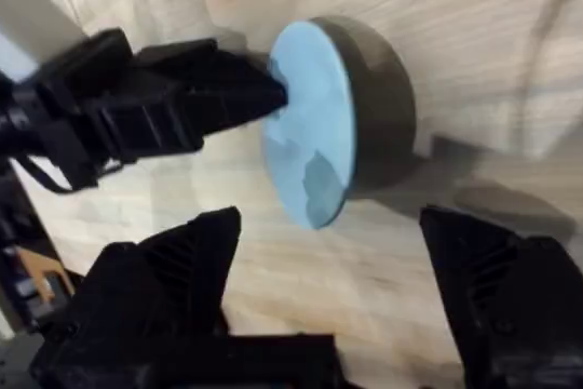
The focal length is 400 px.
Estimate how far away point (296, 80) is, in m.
0.23
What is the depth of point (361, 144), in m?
0.24
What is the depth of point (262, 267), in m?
0.36
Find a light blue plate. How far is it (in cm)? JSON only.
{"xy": [309, 131], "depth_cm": 22.5}
